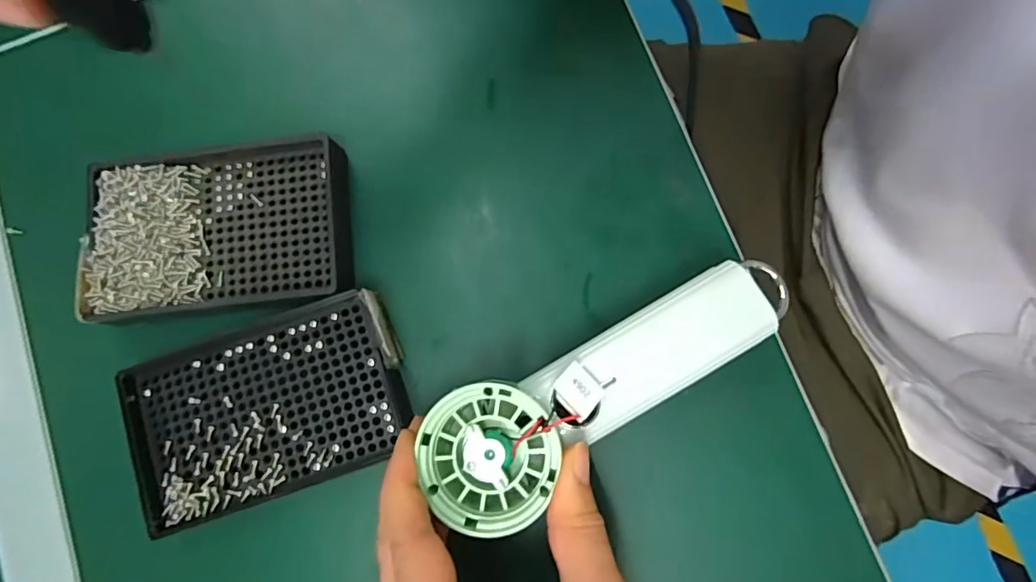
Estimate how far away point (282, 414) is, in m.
0.260
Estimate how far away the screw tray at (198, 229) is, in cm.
28.5
